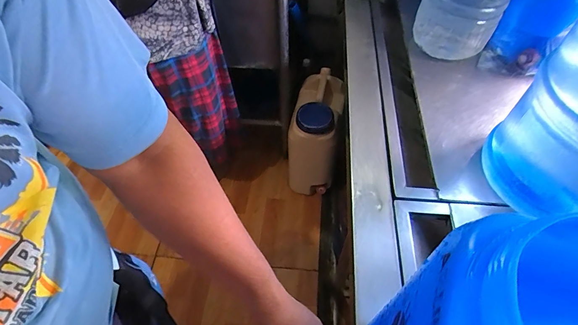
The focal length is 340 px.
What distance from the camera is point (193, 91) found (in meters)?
0.913

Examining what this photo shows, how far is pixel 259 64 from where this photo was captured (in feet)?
3.776

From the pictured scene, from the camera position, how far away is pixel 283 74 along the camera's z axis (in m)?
1.169

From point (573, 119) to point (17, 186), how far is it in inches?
25.08

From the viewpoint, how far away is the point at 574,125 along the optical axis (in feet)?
1.580

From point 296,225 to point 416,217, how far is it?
0.780m

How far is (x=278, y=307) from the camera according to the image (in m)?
0.371

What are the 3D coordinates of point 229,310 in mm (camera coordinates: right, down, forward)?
(-200, 502, 1142)

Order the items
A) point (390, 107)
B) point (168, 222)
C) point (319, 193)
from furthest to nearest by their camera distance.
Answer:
point (319, 193) > point (390, 107) > point (168, 222)

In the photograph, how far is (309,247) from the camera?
1324 mm

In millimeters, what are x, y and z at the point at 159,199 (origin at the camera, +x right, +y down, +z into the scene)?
(-126, 36, 328)

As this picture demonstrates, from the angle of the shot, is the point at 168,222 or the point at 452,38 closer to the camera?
the point at 168,222

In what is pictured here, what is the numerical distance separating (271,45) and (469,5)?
1.846 feet

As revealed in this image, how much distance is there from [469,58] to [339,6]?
48.6 cm

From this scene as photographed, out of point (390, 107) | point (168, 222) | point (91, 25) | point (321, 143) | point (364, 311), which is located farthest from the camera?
point (321, 143)

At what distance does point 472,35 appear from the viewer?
2.910 feet

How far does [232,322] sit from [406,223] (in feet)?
2.509

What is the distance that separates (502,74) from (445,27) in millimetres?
198

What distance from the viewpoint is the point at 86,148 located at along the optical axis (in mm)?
268

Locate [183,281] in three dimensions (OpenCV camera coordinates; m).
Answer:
(-0.373, 0.422, 1.193)

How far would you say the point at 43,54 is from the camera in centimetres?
20.1

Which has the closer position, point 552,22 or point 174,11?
point 174,11

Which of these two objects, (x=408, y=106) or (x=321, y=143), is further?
(x=321, y=143)
